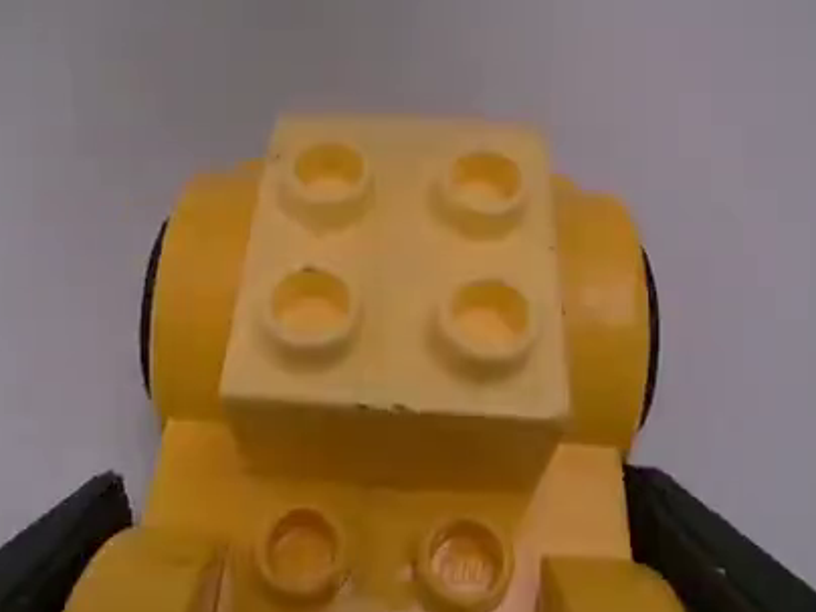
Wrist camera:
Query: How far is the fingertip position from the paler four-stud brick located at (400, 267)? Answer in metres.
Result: 0.035 metres
